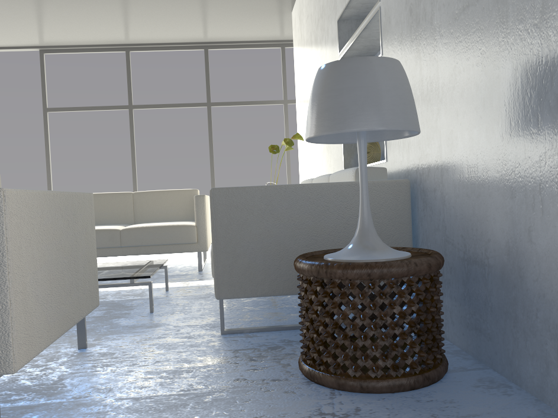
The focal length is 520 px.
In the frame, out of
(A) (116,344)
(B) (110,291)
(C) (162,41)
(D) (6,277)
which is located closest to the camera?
(D) (6,277)

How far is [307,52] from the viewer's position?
4.69m

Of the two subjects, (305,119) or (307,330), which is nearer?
(307,330)

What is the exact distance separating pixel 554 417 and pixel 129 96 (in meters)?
6.08

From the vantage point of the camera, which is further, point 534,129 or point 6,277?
point 534,129

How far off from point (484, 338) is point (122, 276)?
1696mm

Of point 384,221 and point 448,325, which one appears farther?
point 384,221

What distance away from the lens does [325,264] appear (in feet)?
4.77

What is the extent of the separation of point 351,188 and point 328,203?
0.11 meters

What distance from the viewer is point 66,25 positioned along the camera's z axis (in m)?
5.62

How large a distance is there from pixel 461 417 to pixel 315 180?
2031 millimetres

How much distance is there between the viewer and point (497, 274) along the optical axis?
1.51m

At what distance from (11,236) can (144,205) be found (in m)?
3.38

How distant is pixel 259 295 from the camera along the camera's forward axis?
2.06 m

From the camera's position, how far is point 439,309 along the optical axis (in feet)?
5.06

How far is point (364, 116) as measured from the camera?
145 cm

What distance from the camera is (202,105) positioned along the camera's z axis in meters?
6.53

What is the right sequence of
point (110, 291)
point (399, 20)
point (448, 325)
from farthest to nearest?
point (110, 291) > point (399, 20) > point (448, 325)

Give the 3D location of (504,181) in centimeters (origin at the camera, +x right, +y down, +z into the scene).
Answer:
(62, -7, 145)

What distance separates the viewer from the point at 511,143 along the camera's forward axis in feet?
4.60

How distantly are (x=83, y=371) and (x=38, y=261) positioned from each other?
1.66 feet

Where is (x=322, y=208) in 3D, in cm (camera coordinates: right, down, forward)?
(17, 0, 208)

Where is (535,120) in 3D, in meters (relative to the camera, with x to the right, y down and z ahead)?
(0.62, -0.22, 1.29)
